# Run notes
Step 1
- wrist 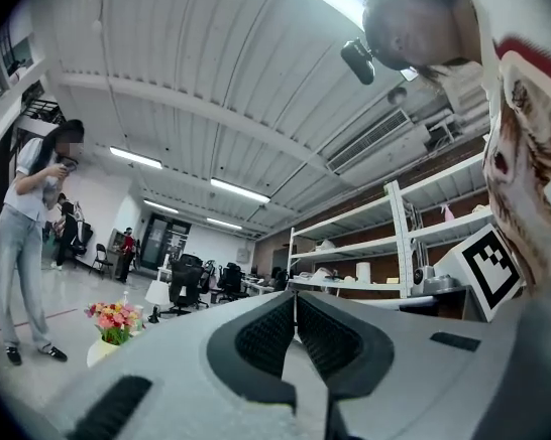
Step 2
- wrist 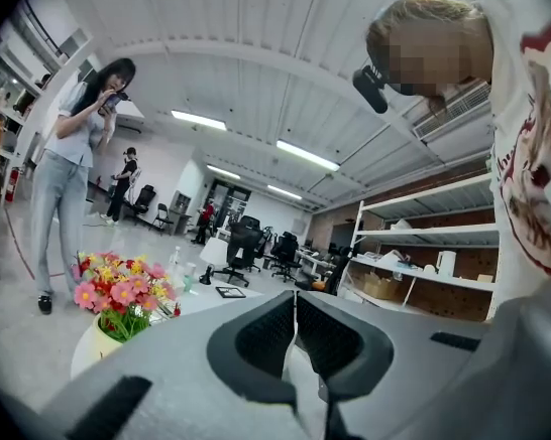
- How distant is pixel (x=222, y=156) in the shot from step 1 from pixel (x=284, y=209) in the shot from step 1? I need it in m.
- approximately 2.24 m
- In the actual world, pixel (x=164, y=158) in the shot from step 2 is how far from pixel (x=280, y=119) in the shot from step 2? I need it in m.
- approximately 3.88 m
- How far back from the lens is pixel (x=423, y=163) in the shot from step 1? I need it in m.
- approximately 1.46 m
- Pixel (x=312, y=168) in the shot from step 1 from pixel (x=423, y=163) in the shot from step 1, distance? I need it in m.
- approximately 1.82 m
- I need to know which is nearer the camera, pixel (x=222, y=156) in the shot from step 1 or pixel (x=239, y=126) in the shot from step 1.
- pixel (x=239, y=126) in the shot from step 1
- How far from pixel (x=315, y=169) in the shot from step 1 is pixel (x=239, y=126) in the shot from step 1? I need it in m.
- approximately 1.55 m
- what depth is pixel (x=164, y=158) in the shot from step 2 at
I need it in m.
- approximately 4.09 m
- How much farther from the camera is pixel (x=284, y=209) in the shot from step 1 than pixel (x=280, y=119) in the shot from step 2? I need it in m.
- 1.89 m
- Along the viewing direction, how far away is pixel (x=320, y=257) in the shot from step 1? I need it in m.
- approximately 2.39 m
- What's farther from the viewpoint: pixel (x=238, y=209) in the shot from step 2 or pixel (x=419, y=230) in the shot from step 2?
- pixel (x=238, y=209) in the shot from step 2
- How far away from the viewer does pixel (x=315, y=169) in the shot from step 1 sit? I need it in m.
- approximately 2.71 m
